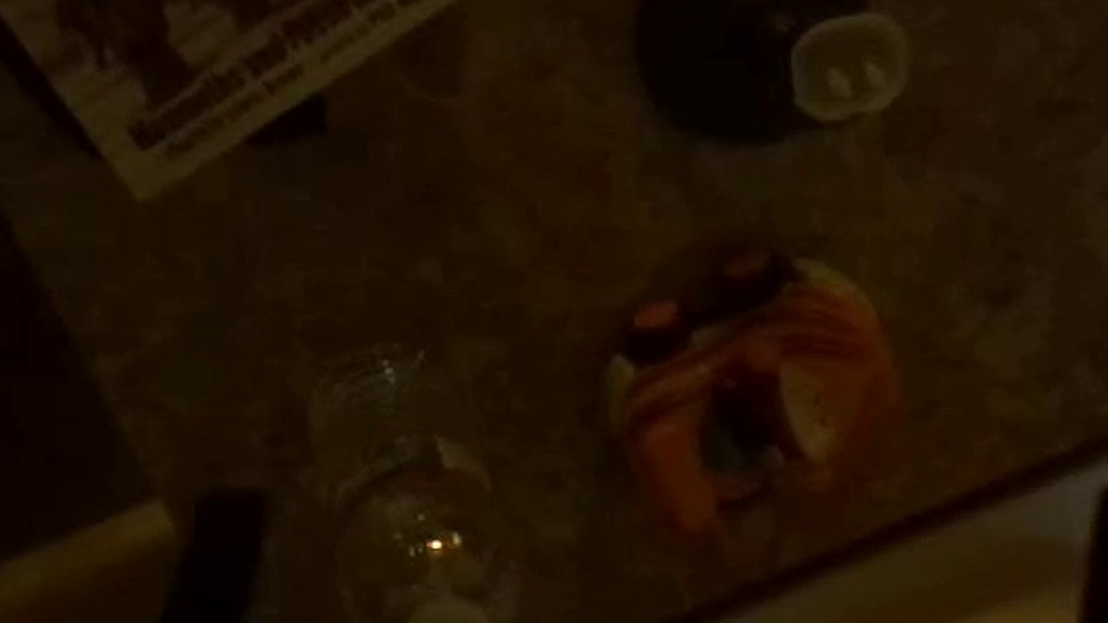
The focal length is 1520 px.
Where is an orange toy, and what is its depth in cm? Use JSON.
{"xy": [748, 388], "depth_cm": 60.0}
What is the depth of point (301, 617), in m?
0.676
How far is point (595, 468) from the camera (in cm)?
66.9
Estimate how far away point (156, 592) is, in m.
1.143
